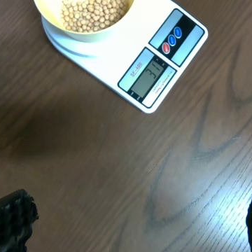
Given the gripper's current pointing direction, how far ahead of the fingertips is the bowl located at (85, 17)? 0.239 m
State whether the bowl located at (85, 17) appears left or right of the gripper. Left
